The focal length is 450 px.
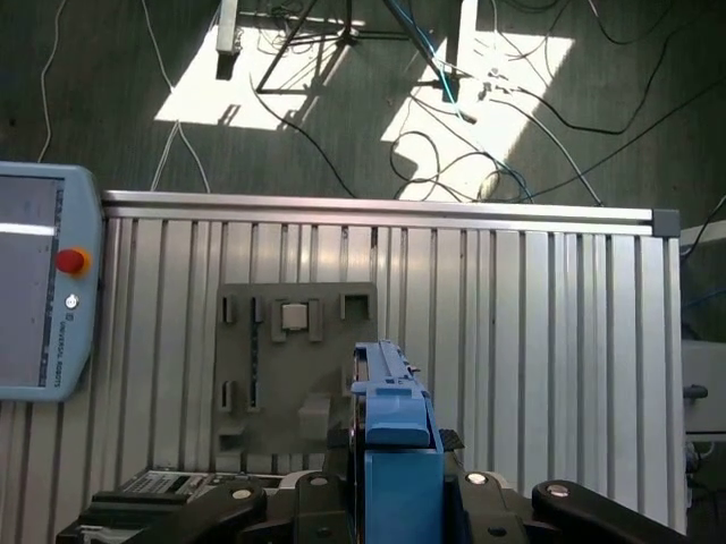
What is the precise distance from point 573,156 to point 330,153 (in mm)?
808

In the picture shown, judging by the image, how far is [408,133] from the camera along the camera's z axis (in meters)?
1.479

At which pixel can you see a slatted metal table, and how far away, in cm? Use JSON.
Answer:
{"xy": [546, 340], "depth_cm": 59.8}

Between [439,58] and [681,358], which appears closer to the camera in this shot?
[681,358]

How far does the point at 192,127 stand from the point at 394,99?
26.33 inches

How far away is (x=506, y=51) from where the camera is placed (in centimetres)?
150.4

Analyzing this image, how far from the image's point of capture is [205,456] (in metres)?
0.574

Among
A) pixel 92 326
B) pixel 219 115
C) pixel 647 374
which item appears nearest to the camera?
pixel 92 326

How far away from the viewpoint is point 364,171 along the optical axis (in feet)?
4.809

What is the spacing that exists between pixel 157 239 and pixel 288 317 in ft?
0.681

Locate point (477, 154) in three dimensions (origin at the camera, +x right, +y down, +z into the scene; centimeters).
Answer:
(38.5, -40.4, 148.2)

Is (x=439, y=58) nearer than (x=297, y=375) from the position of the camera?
No

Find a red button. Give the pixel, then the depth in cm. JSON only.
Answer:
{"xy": [70, 261], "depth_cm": 53.8}

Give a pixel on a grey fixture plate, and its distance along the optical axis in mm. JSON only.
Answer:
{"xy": [264, 392], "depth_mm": 573}

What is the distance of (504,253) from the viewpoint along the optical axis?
607 mm

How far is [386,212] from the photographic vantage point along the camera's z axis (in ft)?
1.989

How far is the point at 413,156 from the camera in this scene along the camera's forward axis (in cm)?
147.5

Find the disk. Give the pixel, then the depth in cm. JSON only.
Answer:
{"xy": [398, 425], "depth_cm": 12.4}

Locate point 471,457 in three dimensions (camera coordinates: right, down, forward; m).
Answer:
(0.144, 0.235, 0.583)

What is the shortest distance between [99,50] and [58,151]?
0.365 meters

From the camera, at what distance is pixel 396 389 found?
14.1 centimetres

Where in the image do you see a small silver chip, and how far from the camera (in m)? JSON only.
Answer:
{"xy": [295, 315], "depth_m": 0.574}

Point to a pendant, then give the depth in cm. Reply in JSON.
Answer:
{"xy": [35, 306], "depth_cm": 55.4}
